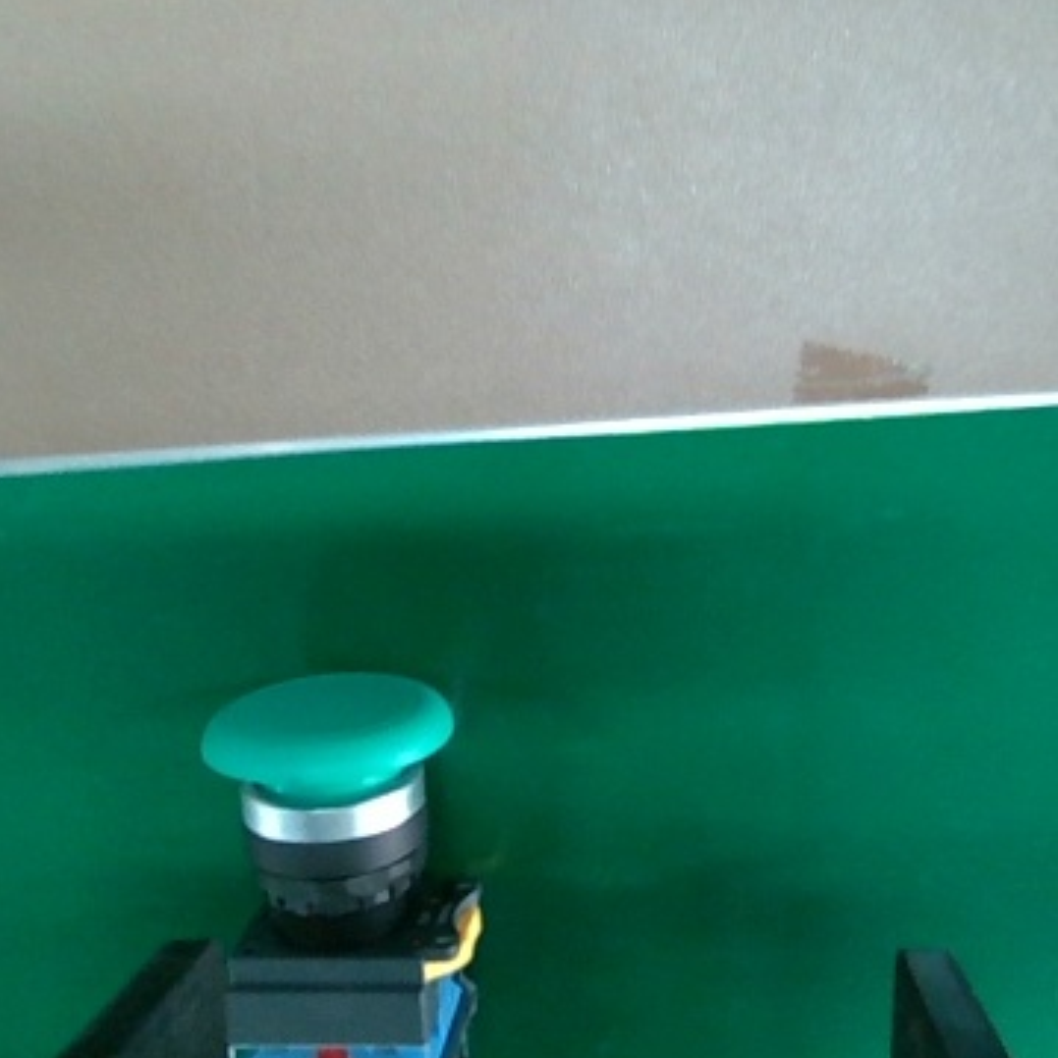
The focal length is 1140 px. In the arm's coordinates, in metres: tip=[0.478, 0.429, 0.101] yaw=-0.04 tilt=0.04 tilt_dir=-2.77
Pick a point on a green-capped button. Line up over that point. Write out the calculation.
Green-capped button: pixel (328, 885)
Where the gripper would land: (588, 882)
Offset right in the image ≈ -0.038 m
Offset up in the image ≈ 0.008 m
Image right, in the arm's axes = (cos(yaw), sin(yaw)) = (cos(-0.04), sin(-0.04)) = (0.999, -0.040)
Image up, in the arm's axes = (-sin(yaw), cos(yaw)) = (0.040, 0.999)
Move = offset right · image right + offset up · image up = -0.038 · (0.999, -0.040) + 0.008 · (0.040, 0.999) = (-0.038, 0.010) m
Goal = tip + move = (0.478, 0.429) + (-0.038, 0.010) = (0.440, 0.439) m
Length of the move = √((-0.038)² + 0.010²) = 0.039 m
Lined up to begin with (within 0.02 m)? 0.039 ≥ 0.02, so no
